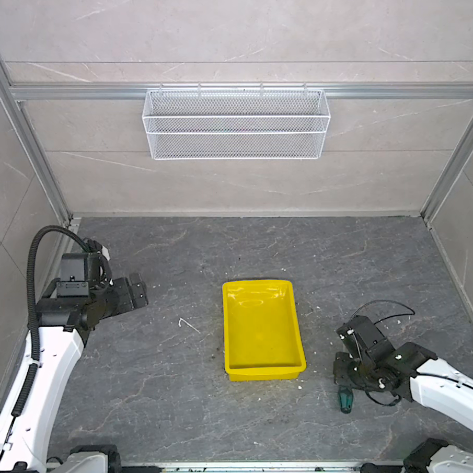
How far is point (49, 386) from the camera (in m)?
0.46
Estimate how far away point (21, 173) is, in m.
1.03
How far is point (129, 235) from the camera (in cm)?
117.7
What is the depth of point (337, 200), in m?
1.23
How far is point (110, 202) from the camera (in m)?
1.23
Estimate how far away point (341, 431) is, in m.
0.82
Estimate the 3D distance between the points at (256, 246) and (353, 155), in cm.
38.4
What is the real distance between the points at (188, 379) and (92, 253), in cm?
42.2
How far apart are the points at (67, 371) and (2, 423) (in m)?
0.10
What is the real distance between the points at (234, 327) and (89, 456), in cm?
47.0
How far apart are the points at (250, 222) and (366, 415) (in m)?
0.63
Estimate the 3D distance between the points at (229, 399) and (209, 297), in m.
0.28
